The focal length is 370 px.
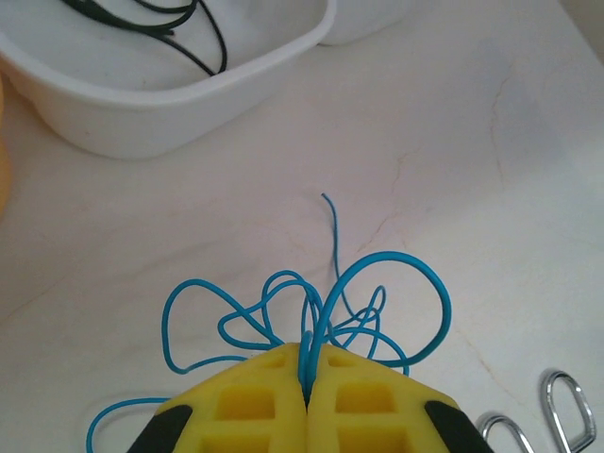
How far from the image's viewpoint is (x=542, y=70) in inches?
15.79

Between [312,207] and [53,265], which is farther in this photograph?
[312,207]

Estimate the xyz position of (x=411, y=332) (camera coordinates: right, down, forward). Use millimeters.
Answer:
(63, 62, 215)

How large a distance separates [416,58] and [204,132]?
0.697 feet

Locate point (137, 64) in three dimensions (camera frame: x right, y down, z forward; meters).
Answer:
(-0.091, -0.089, 0.204)

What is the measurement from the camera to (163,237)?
17.9cm

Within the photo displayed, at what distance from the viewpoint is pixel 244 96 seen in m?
0.18

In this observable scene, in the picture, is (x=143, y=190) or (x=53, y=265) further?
(x=143, y=190)

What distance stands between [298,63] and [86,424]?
0.770 ft

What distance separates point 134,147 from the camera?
0.17 m

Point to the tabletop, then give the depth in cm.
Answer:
[491,142], 31.5 cm

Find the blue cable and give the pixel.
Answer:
(392,255)

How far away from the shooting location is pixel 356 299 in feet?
0.69

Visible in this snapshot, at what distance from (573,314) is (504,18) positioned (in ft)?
1.07

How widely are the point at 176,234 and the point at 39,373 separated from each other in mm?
77

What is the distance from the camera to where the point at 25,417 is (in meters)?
0.14

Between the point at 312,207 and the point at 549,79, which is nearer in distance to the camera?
the point at 312,207

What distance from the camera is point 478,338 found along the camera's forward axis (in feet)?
0.77

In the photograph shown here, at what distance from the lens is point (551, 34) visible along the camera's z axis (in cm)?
44.3
